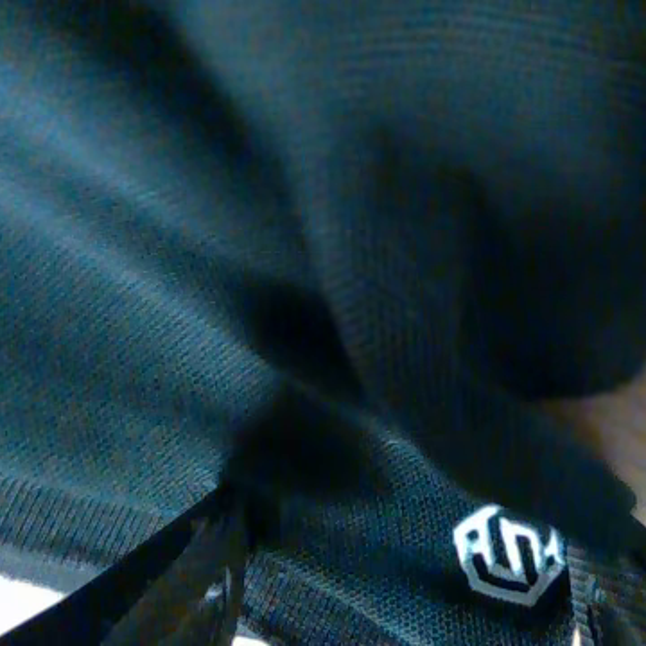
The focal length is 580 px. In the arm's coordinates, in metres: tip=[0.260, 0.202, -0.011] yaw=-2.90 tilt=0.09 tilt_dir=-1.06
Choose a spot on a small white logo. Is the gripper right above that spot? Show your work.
Small white logo: at (501, 551)
Where the gripper would land: (409, 534)
Error right in the picture ≈ 0.015 m
Error up in the picture ≈ -0.002 m
Picture right, in the arm's axes = (cos(yaw), sin(yaw)) = (cos(-2.90), sin(-2.90)) = (-0.971, -0.239)
Picture up, in the arm's axes = (-sin(yaw), cos(yaw)) = (0.239, -0.971)
Move = error right × picture right + error up × picture up = 0.015 × (-0.971, -0.239) + (-0.002) × (0.239, -0.971) = (-0.015, -0.002) m
Target = tip + move = (0.260, 0.202) + (-0.015, -0.002) = (0.245, 0.200) m
Distance to move = √((-0.015)² + (-0.002)²) = 0.015 m
Lined up (within 0.02 m)? 0.015 < 0.02, so yes
